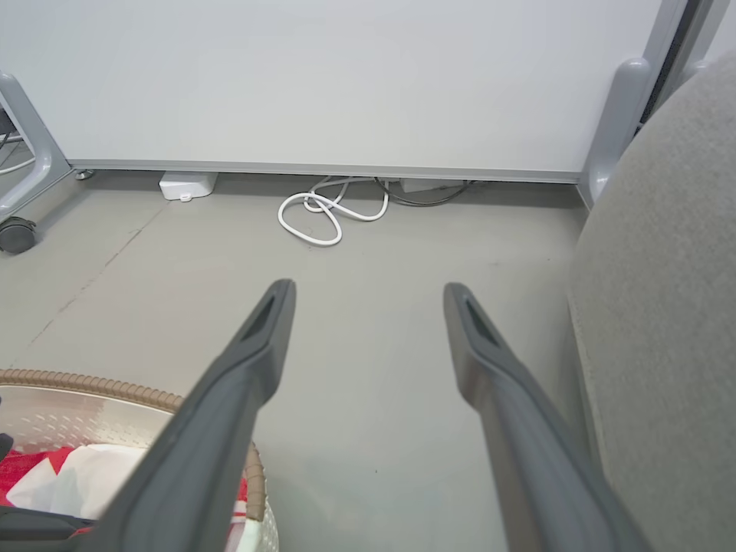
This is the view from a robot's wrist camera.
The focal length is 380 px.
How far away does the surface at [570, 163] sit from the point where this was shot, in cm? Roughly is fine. Approximately 56 cm.
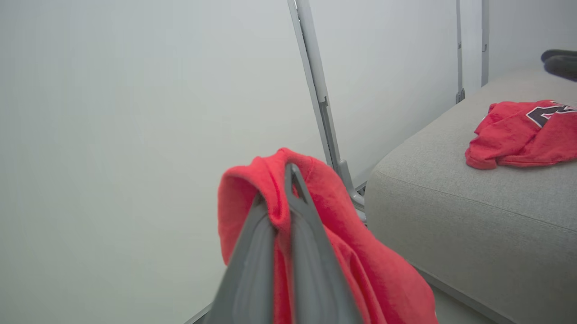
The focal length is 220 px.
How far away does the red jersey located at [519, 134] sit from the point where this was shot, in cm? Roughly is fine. Approximately 39 cm.
